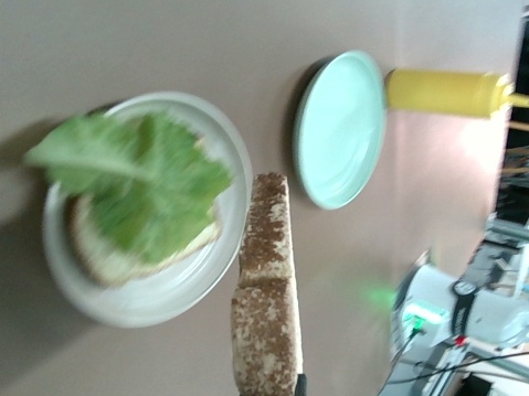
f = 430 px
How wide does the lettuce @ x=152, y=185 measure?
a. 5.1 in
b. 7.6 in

a

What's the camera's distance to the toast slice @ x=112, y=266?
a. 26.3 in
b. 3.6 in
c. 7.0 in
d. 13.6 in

d

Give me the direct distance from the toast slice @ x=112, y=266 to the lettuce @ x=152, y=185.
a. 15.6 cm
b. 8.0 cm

b

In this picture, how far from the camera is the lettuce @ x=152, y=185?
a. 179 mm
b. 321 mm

b

